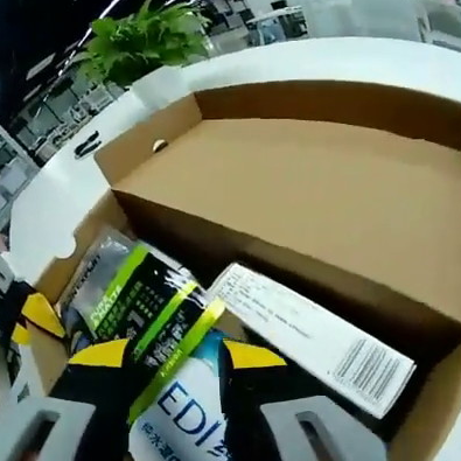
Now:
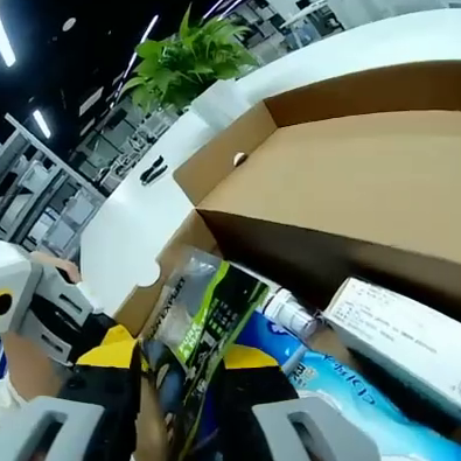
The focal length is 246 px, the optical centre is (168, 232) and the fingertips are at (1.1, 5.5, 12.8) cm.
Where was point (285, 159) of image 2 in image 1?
[202, 150]
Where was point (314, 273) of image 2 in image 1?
[209, 257]
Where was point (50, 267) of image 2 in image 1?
out of view
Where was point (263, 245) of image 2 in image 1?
[166, 228]
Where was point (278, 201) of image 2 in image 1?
[185, 189]
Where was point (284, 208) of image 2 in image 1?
[189, 196]
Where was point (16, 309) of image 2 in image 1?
out of view
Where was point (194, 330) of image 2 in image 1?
[104, 302]
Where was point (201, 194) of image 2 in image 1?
[118, 175]
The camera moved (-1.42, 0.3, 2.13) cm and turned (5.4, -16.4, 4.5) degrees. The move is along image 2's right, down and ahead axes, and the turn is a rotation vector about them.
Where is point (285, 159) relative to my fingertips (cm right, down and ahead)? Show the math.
In image 1: (202, 150)
Lens distortion: too large to triangulate
Depth by eye ~ 18.6 cm
Right of the camera ~ 10.0 cm
Down from the camera ~ -6.3 cm
Offset = (right, down, depth) - fingertips = (10.0, -6.3, 18.6) - (1.1, 5.5, 12.8) = (8.9, -11.8, 5.8) cm
Would closing now pinch that exact spot? no
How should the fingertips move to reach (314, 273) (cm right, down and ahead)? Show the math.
In image 1: (209, 257)
Lens distortion: too large to triangulate
Depth by eye ~ 13.8 cm
Right of the camera ~ 9.5 cm
Down from the camera ~ 2.7 cm
Offset = (right, down, depth) - fingertips = (9.5, 2.7, 13.8) - (1.1, 5.5, 12.8) = (8.4, -2.8, 1.0) cm
Would closing now pinch that exact spot? no
